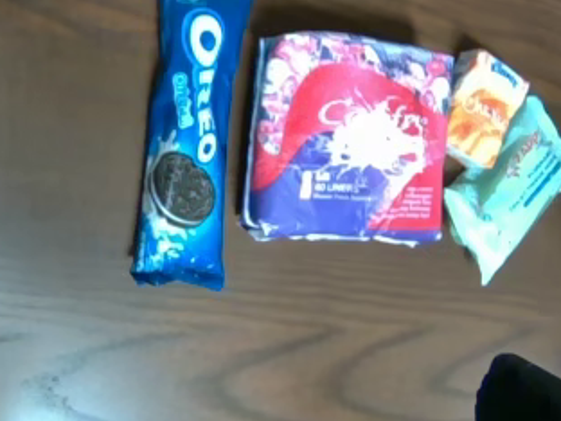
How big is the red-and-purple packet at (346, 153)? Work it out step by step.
Physical size ≈ 12.2 cm
Opposite edges: (340, 239), (355, 36)
Size in the image = √((355 - 340)² + (239 - 36)²) = 204 px
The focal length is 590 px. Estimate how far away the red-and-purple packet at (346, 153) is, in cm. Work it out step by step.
Distance = focal length × physical size / size in the image = 590 × 12.2 / 204 = 35.3 cm
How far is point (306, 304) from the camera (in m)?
0.417
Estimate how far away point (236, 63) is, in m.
0.357
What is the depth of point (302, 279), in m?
0.414
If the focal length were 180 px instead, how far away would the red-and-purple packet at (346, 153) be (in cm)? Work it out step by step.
Distance = focal length × physical size / size in the image = 180 × 12.2 / 204 = 10.8 cm
